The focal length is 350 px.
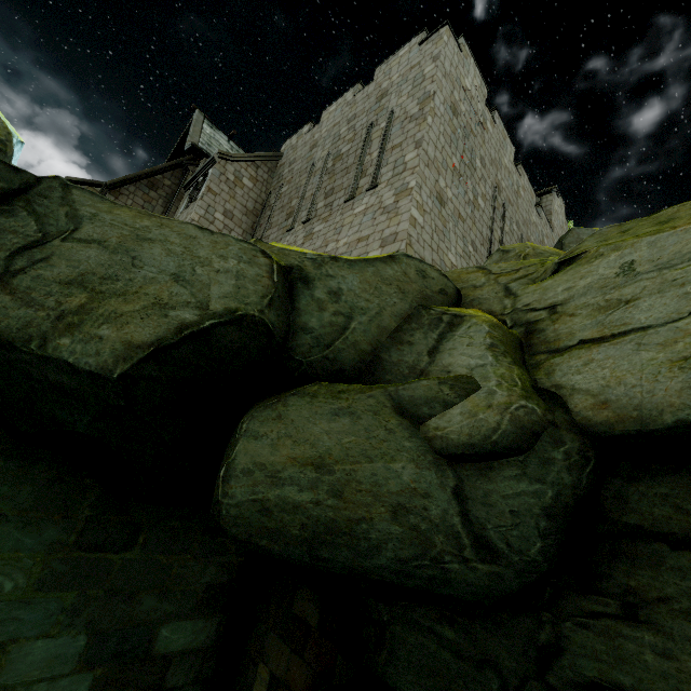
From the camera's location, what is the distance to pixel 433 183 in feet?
33.2

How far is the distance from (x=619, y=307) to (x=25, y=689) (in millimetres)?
7787

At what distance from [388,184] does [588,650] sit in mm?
10357

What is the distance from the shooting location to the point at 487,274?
17.1 feet

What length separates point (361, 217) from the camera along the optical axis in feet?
33.0

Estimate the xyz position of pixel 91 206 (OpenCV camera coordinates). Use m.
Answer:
(-2.61, -1.43, 3.55)

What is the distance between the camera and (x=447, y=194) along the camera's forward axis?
10719 mm

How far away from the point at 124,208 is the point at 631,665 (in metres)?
6.23

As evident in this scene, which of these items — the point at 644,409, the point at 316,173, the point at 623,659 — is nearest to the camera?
the point at 644,409

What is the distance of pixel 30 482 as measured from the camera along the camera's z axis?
4211 millimetres

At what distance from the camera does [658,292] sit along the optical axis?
3.11 meters

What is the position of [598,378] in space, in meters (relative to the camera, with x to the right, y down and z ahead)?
(2.23, 0.29, 3.04)

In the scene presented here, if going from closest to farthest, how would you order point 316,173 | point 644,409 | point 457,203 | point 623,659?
point 644,409
point 623,659
point 457,203
point 316,173

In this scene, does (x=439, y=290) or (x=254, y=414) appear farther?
(x=439, y=290)

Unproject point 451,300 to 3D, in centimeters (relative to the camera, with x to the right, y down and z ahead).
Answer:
(145, -61, 472)

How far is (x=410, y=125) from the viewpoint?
35.2ft

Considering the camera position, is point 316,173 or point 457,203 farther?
point 316,173

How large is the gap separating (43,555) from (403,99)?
1438 centimetres

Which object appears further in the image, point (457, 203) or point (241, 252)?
point (457, 203)

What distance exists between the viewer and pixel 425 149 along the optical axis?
32.6 ft

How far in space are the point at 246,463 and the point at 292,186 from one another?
1475cm

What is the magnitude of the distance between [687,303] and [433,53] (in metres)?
12.9

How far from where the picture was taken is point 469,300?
16.3ft
